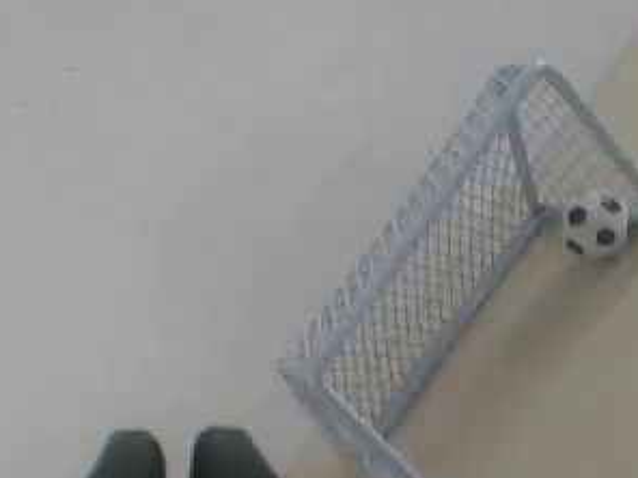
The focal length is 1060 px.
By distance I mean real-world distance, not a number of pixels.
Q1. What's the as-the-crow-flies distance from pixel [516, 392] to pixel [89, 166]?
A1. 0.258 m

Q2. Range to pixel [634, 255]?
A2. 0.595 m

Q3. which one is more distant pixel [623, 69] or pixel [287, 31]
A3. pixel [623, 69]

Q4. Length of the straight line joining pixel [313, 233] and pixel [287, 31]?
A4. 0.119 m

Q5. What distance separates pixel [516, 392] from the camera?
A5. 0.582 m

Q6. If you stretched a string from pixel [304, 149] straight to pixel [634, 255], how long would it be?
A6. 0.187 m

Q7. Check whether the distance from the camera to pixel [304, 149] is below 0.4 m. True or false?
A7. false

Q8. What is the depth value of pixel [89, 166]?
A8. 0.562 m

